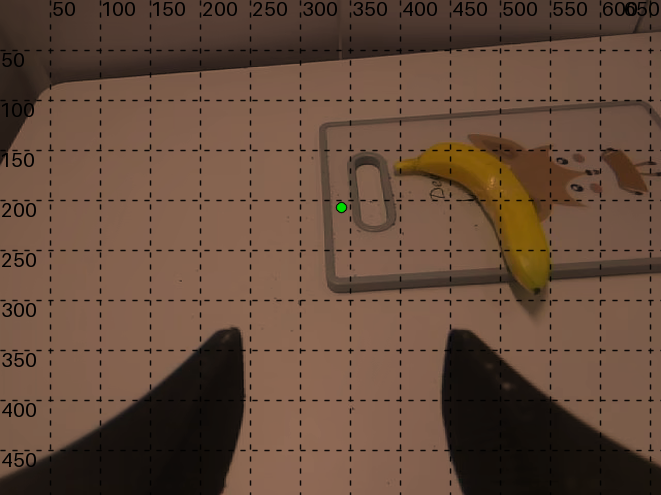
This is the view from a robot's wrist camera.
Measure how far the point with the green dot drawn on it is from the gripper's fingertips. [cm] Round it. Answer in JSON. {"answer_cm": 38}
